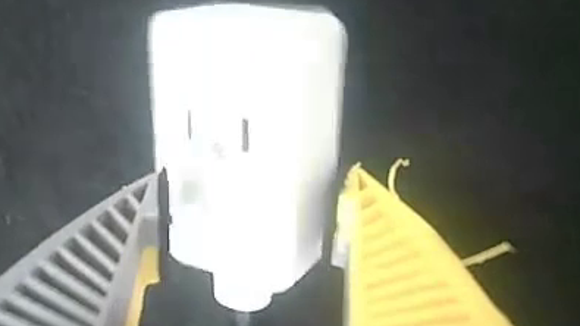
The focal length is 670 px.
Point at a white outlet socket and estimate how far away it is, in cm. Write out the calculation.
Pixel: (245, 103)
Edges: (154, 157), (336, 157)
Span in the image = 336 - 154 = 182 px
Actual span ≈ 3.5 cm
Depth = focal length · actual span / span in the image = 670 · 3.5 / 182 = 12.9 cm
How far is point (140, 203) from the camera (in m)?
0.12
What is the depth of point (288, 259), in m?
0.12
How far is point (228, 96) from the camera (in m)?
0.12
